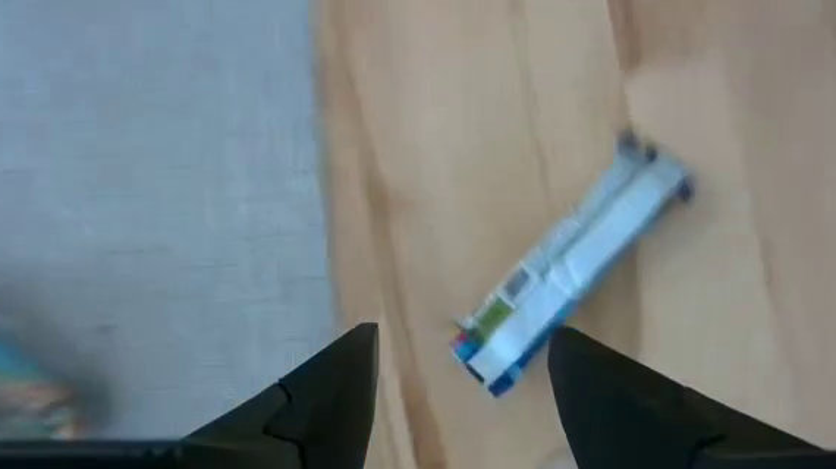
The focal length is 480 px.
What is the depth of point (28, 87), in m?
0.302
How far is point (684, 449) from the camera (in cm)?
6.3
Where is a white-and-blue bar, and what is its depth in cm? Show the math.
Location: (572, 264)
Edges: (475, 377), (666, 153)
Size in pixels = sqrt((666 - 475)**2 + (377 - 153)**2) = 294 px
Physical size ~ 14.8 cm
Distance = focal length * physical size / size in pixels = 480 * 14.8 / 294 = 24.2 cm
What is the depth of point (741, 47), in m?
0.230
